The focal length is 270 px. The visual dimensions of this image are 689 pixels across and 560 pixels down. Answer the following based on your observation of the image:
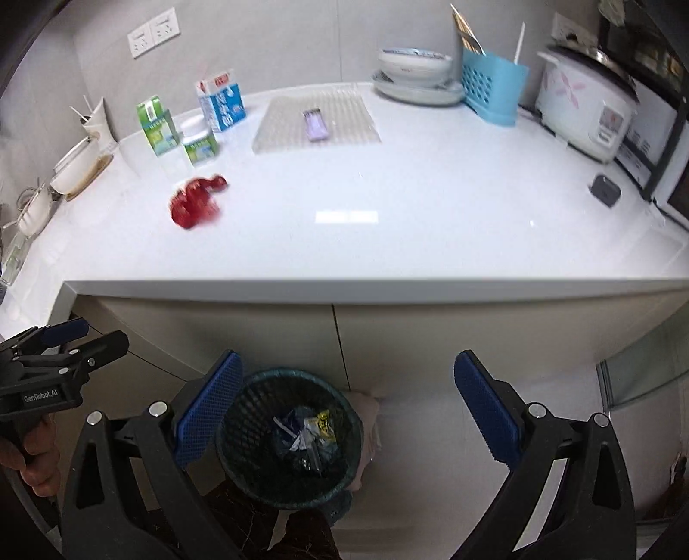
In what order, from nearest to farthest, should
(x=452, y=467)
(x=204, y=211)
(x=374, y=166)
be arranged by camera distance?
(x=204, y=211), (x=374, y=166), (x=452, y=467)

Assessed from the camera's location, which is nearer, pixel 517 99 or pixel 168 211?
pixel 168 211

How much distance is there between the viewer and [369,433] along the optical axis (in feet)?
2.062

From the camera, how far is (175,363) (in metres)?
0.542

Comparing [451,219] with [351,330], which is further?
[351,330]

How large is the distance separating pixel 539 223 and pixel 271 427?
2.298ft

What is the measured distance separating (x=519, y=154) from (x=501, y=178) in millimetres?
110

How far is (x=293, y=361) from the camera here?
1.507 feet

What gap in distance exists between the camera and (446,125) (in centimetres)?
35.1

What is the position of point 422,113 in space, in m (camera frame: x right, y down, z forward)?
(0.122, -0.286, 0.376)

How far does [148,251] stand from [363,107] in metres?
0.391

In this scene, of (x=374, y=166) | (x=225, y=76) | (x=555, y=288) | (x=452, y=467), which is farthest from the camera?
(x=452, y=467)

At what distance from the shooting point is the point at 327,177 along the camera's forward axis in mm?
270

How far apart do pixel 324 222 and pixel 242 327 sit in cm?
19.9

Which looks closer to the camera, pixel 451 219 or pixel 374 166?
pixel 451 219

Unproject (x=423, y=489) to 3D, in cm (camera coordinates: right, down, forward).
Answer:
(25.9, 74.6, 71.0)

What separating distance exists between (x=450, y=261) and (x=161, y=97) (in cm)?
80.6

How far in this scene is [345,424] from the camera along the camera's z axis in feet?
1.526

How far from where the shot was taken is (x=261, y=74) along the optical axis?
0.460 m

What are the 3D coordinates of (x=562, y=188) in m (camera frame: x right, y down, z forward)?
(0.300, -0.132, 0.270)

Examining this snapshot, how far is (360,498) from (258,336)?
794 mm

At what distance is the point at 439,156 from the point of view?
293mm

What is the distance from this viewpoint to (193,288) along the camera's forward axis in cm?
21.3

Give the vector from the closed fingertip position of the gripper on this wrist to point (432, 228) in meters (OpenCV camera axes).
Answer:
(0.072, -0.083, 0.095)

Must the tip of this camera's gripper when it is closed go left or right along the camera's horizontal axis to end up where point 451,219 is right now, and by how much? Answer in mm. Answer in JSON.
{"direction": "right", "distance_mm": 93}

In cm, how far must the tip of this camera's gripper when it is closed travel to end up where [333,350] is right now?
27.8

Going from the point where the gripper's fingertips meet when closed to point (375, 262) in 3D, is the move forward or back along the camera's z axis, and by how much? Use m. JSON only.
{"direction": "forward", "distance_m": 0.076}
